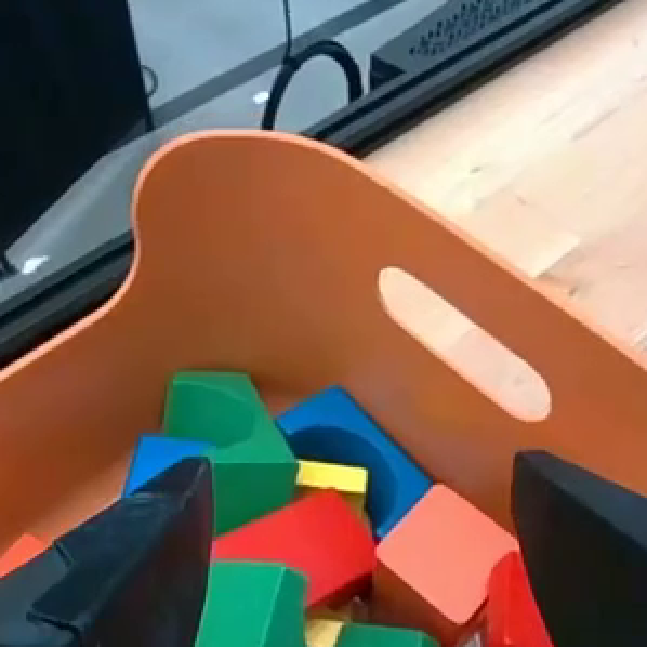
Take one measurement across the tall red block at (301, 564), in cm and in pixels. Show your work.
Actual size ≈ 2.9 cm
Endpoints: (275, 513), (321, 604)
Size in pixels = √((321 − 275)² + (604 − 513)²) = 102 px
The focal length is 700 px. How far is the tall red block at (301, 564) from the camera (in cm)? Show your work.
Depth = focal length × actual size / size in pixels = 700 × 2.9 / 102 = 19.9 cm
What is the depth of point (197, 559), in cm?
9.8
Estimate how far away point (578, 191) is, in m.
0.351
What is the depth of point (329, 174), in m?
0.194
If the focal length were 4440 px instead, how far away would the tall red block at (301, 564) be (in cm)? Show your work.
Depth = focal length × actual size / size in pixels = 4440 × 2.9 / 102 = 126.2 cm
